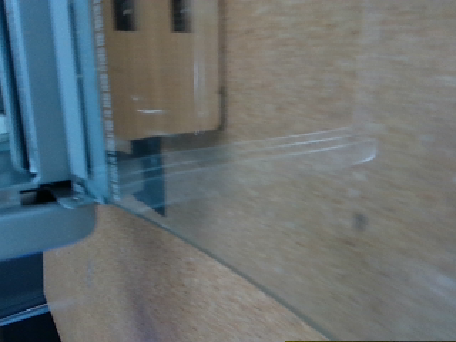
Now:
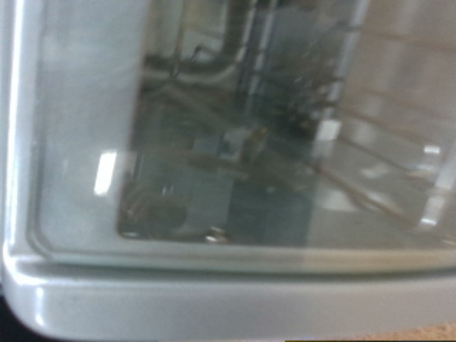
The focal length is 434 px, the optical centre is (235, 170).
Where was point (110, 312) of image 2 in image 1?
out of view
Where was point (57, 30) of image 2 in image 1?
out of view
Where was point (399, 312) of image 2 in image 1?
out of view
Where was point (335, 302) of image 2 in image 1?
out of view
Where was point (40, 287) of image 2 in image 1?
out of view
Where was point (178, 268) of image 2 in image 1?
out of view
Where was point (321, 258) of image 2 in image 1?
out of view
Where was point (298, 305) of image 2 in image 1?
out of view
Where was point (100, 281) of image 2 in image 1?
out of view
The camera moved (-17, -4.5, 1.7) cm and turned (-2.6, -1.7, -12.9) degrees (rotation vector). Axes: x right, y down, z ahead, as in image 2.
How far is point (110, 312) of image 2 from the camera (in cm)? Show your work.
In image 1: out of view, so can't triangulate
Depth ≈ 10.1 cm
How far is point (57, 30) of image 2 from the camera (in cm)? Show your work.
In image 1: out of view, so can't triangulate
Depth ≈ 7.9 cm
